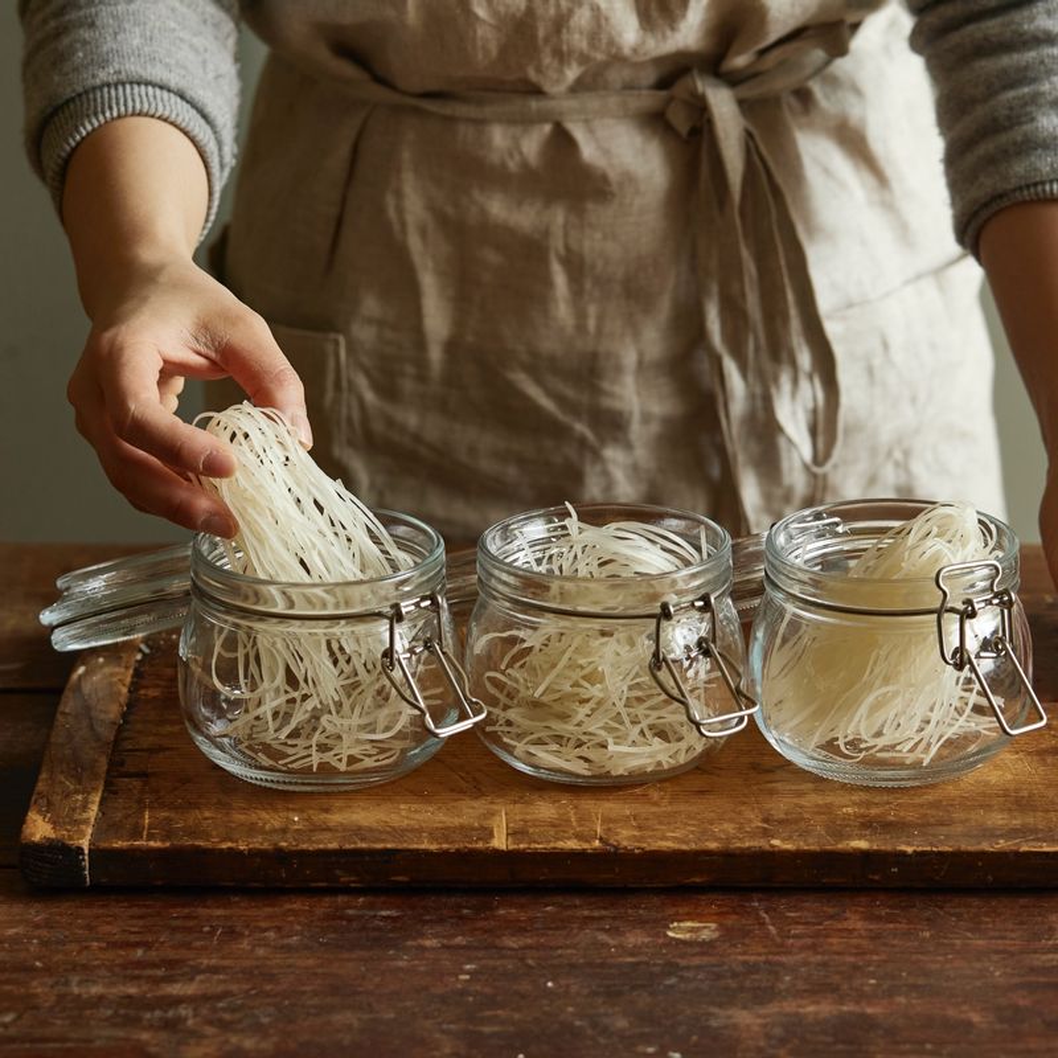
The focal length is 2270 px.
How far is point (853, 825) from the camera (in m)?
0.828
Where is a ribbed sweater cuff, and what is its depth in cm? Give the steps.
Pixel: (124, 107)
Endpoints: (45, 126), (216, 136)
Span in the image = √((216 − 45)² + (136 − 126)²) = 171 px
Physical span ≈ 7.6 cm
Depth = focal length × physical span / span in the image = 2270 × 7.6 / 171 = 100.9 cm
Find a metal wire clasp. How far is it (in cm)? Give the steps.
Pixel: (987, 642)
Endpoints: (955, 562), (1021, 734)
Span in the image = √((1021 − 955)² + (734 − 562)²) = 184 px
Physical span ≈ 6.8 cm
Depth = focal length × physical span / span in the image = 2270 × 6.8 / 184 = 83.9 cm
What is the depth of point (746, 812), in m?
0.839
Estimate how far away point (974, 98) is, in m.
1.031
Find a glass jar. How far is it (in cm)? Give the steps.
Pixel: (322, 669)
Endpoints: (181, 677), (456, 664)
Span in the image = √((456 − 181)² + (677 − 664)²) = 275 px
Physical span ≈ 10.3 cm
Depth = focal length × physical span / span in the image = 2270 × 10.3 / 275 = 85.0 cm
